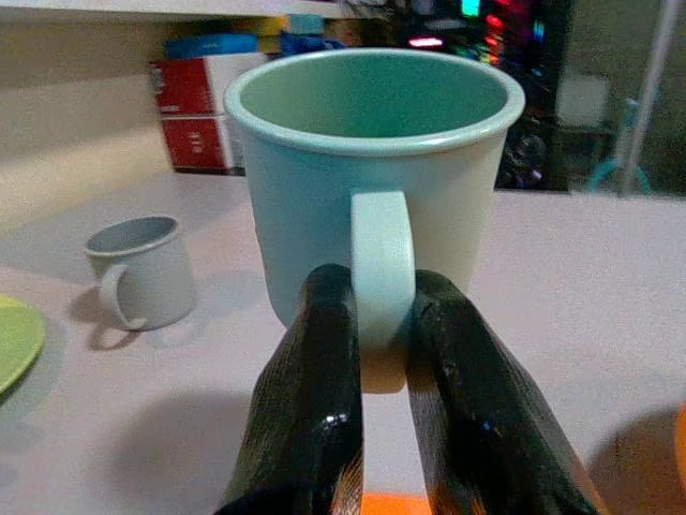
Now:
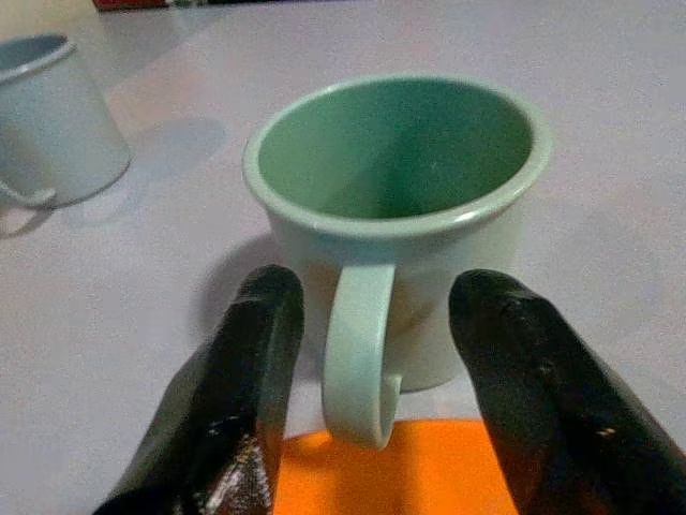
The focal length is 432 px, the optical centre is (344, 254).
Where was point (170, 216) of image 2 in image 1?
[224, 346]
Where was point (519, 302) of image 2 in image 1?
on the gripper
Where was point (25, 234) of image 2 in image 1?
[118, 348]
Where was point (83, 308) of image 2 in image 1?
[161, 407]
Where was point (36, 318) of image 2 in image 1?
[129, 410]
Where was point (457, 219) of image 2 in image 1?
moved
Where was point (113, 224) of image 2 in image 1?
[183, 348]
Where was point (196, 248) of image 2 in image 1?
[241, 372]
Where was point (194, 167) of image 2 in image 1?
[242, 311]
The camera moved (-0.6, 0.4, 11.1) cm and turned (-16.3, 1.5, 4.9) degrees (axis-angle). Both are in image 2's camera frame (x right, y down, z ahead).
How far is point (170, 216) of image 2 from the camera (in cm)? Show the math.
Match in image 1: (224, 346)
Lens distortion: small
Corrected for the turn = (224, 346) rotated by (16.3, -1.5, -4.9) degrees = (218, 232)
Disparity in x = 218 - 170 = 48 px
Pixels from centre = 218 - 344 = -126 px
Depth = (focal length * move right - pixels from centre * move ahead) / disparity = (432 * (-0.6) - (-126) * 11.1) / 48 = (-259.2 - (-1398.6)) / 48 = 1139.4 / 48 = 23.7 cm
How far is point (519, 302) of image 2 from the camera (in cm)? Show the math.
Match in image 1: it moves with the camera, so can't triangulate
Depth by eye ~ 7.9 cm
